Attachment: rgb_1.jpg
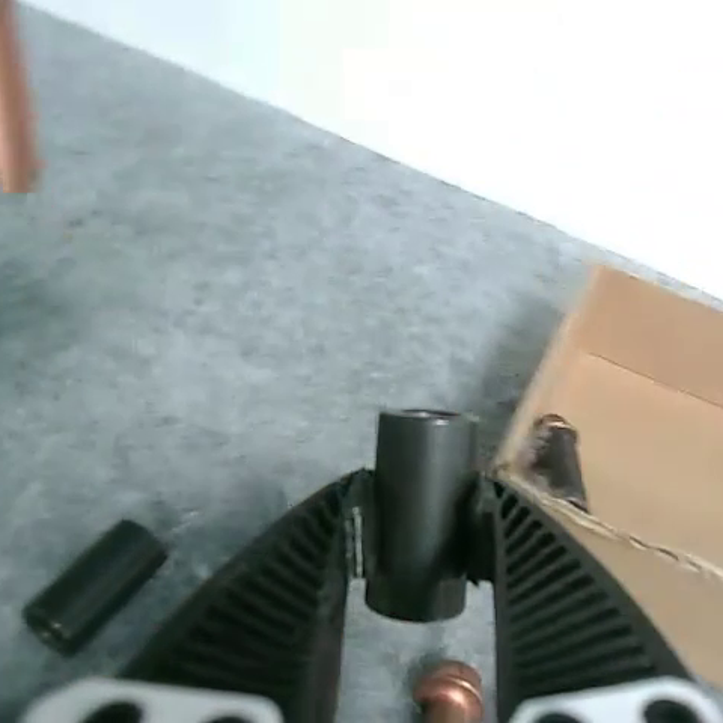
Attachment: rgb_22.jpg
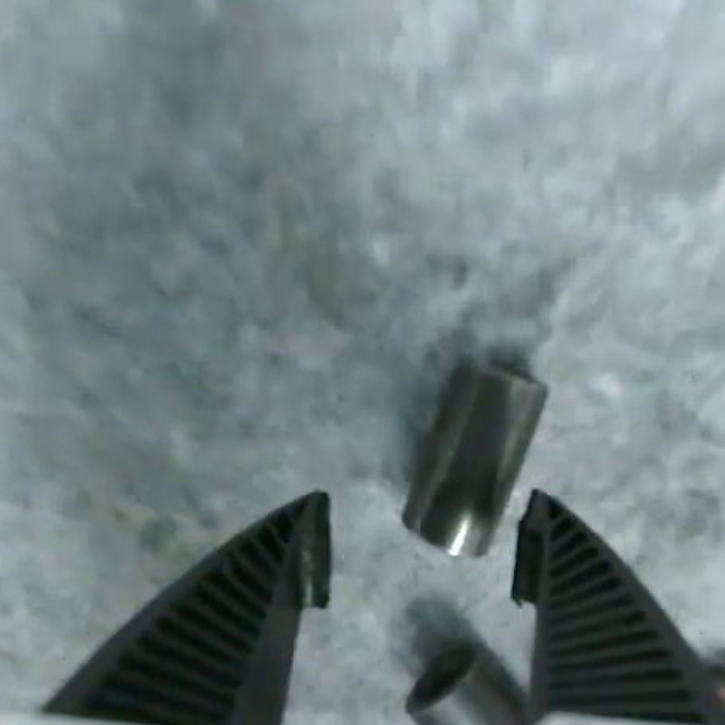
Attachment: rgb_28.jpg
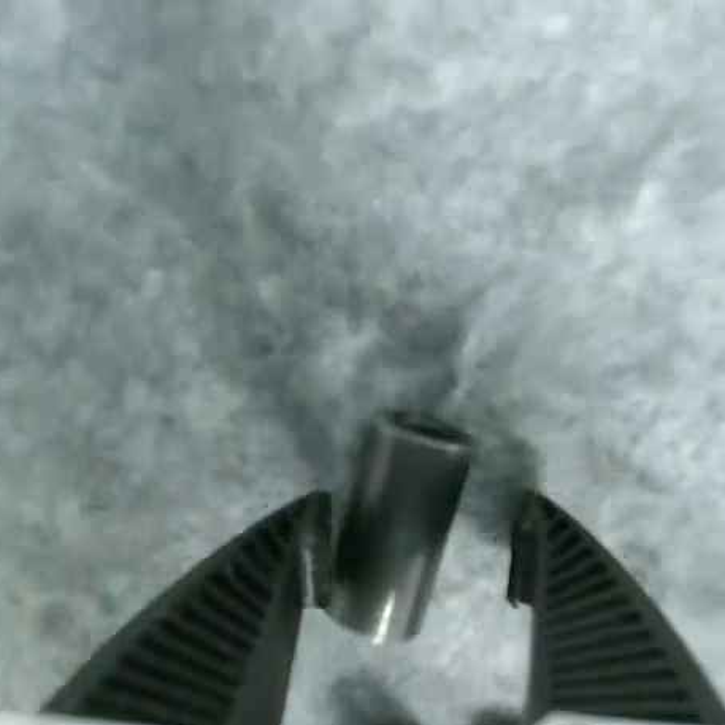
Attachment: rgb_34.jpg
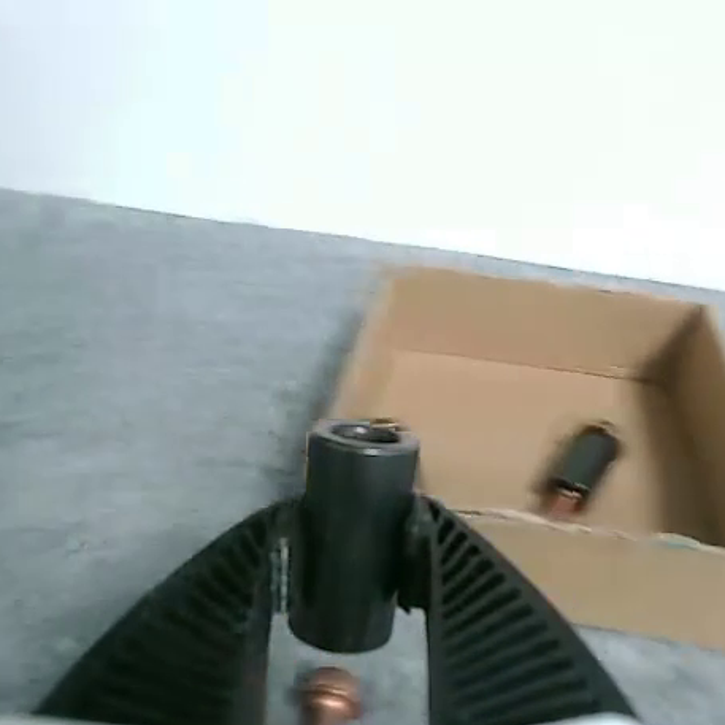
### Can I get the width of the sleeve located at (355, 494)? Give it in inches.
0.7

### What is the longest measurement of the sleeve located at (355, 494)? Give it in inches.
1.6

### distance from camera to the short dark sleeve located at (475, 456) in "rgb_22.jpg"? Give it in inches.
5.4

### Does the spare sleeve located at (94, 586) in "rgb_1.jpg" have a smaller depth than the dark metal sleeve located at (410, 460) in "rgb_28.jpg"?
No

